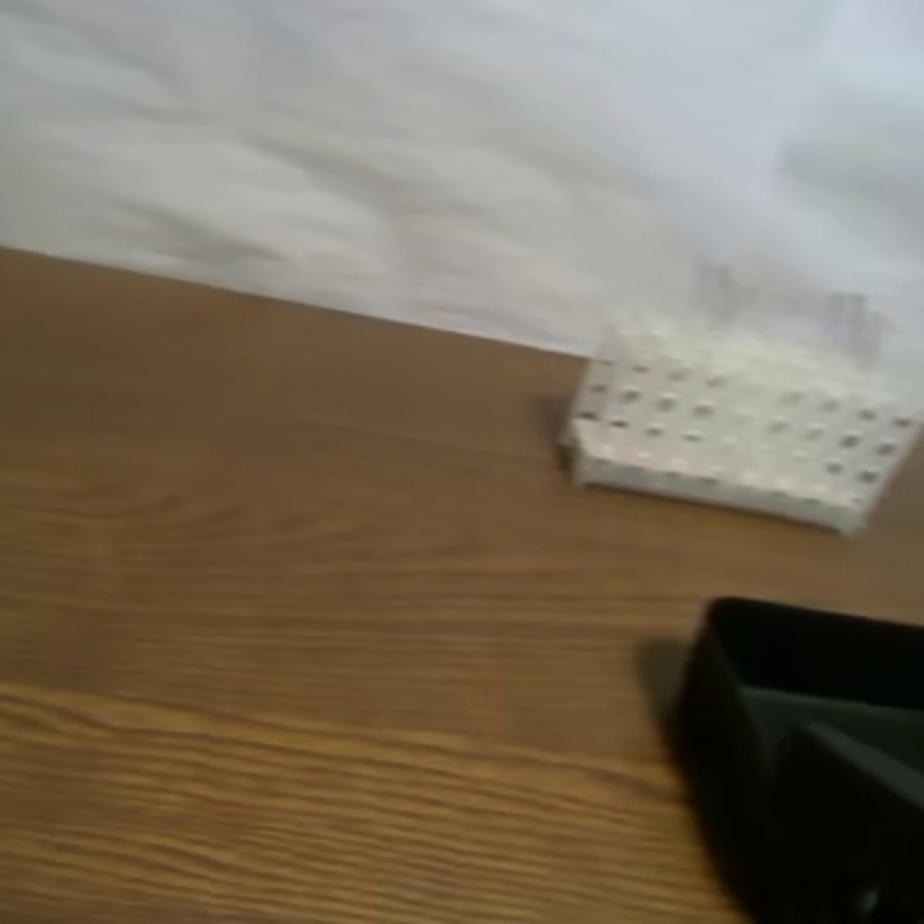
Question: whats the distance to the rack near (740, 422) from the gripper fingers
Answer in a sentence.
Answer: The distance separating the rack near (740, 422) from the fingertips is 43.2 cm.

